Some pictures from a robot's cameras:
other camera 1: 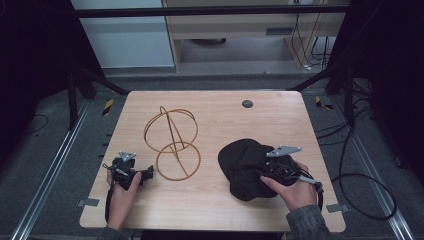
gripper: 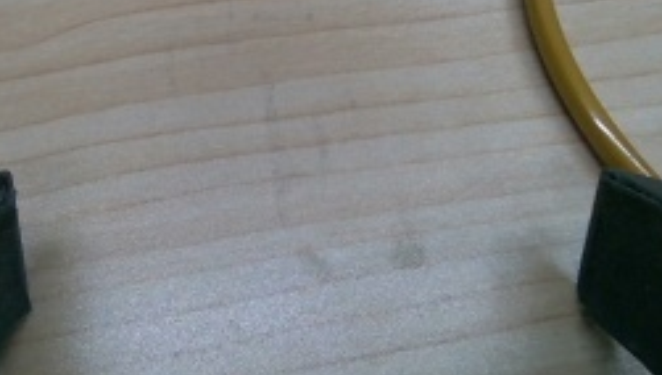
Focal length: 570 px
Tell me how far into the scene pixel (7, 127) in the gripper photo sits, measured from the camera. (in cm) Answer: 10.6
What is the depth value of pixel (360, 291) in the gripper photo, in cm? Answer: 10.4
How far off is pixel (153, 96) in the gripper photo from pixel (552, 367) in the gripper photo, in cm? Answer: 8.8
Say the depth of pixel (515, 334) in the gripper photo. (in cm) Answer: 10.5
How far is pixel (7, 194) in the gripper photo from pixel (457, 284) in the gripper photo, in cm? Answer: 7.6
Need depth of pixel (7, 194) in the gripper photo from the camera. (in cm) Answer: 7.4
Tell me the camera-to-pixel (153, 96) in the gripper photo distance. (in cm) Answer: 11.4
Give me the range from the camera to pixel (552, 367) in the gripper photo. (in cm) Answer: 10.3
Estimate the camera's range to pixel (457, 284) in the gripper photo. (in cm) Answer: 10.7
